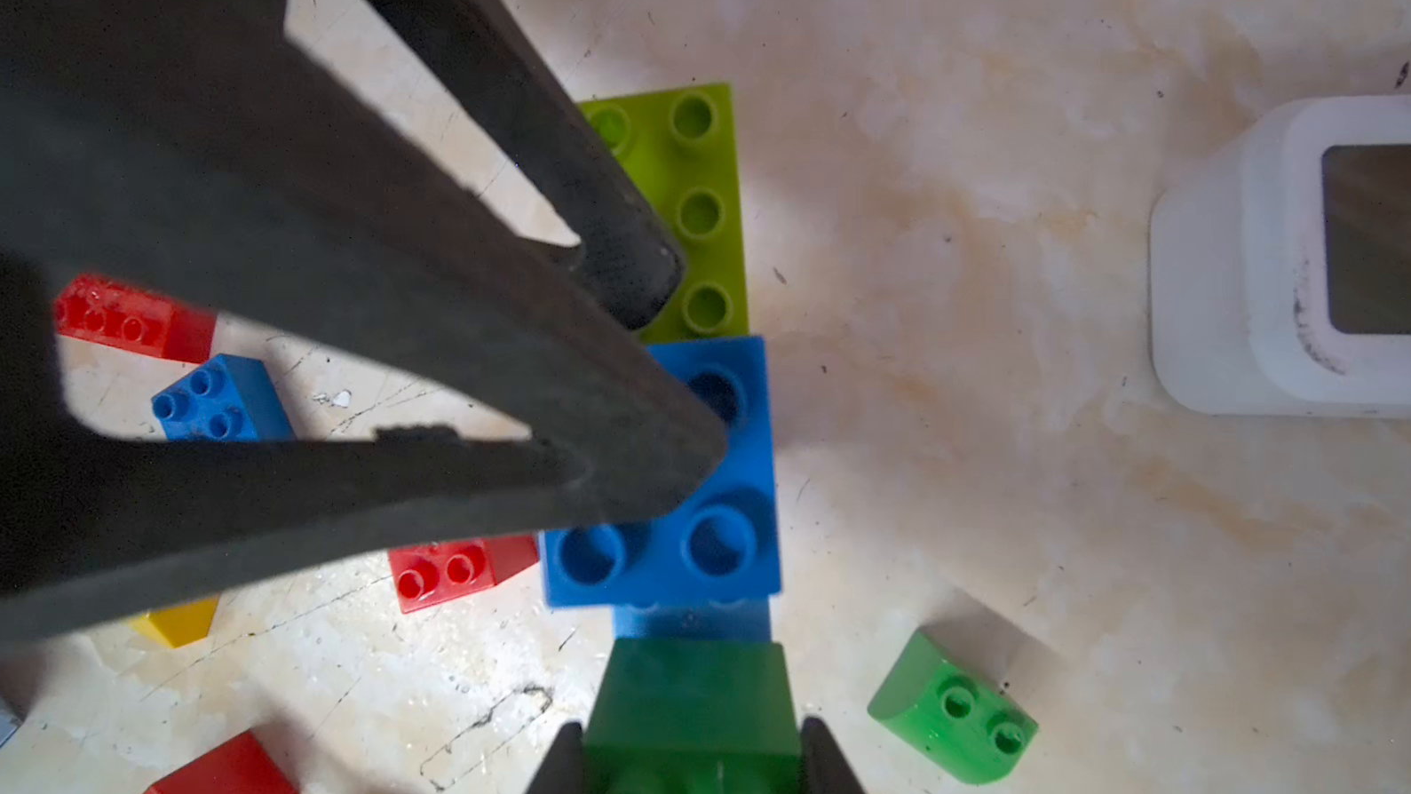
Could a parallel gripper set to 1.4cm close around the small green plastic brick at (937, 707)? True or false?
Answer: false
